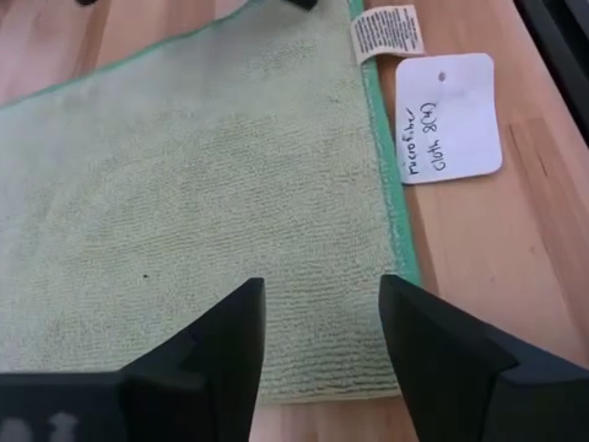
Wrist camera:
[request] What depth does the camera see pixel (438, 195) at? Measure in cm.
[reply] 13.6 centimeters
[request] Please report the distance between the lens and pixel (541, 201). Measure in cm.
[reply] 12.3 centimeters
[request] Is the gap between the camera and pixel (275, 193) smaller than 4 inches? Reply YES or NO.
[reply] NO
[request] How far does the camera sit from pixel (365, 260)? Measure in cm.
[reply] 13.4 centimeters
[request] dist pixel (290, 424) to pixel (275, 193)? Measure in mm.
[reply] 83 millimeters
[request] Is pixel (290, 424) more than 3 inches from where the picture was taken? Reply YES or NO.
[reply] YES
